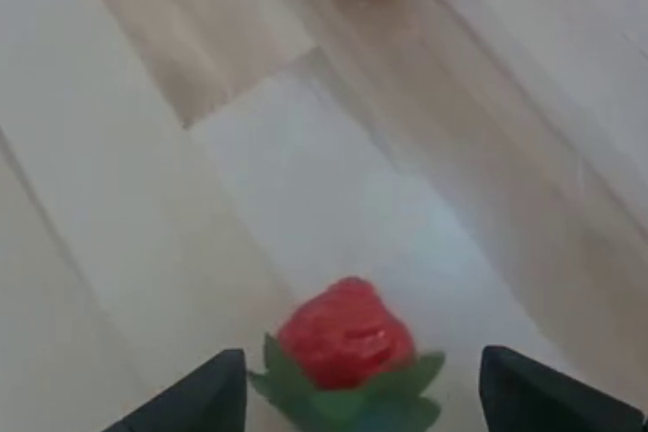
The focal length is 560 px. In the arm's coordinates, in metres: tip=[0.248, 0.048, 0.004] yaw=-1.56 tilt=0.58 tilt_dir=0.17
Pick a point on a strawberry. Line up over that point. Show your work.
Strawberry: at (345, 333)
Where the gripper would land: (367, 368)
Error right in the image ≈ -0.005 m
Error up in the image ≈ 0.007 m
Image right, in the arm's axes = (cos(yaw), sin(yaw)) = (cos(-1.56), sin(-1.56)) = (0.011, -1.000)
Image up, in the arm's axes = (-sin(yaw), cos(yaw)) = (1.000, 0.011)
Move = error right × image right + error up × image up = -0.005 × (0.011, -1.000) + 0.007 × (1.000, 0.011) = (0.007, 0.005) m
Goal = tip + move = (0.248, 0.048) + (0.007, 0.005) = (0.255, 0.053) m
Length of the move = √(0.007² + 0.005²) = 0.009 m
Lined up already (within 0.02 m)? 0.009 < 0.02, so yes
